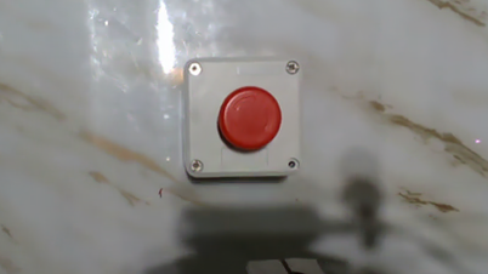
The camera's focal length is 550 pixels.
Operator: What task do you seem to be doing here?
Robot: You seem to be positioning yourself over a red button, probably to press it.
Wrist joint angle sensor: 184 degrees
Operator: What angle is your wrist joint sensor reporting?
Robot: 184 degrees
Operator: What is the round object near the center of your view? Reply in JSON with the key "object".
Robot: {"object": "button"}
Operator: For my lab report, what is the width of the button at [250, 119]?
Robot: I'd put it at 3.4 cm.
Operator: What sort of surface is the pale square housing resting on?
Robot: The pale square housing is on a glossy, marble-patterned surface.
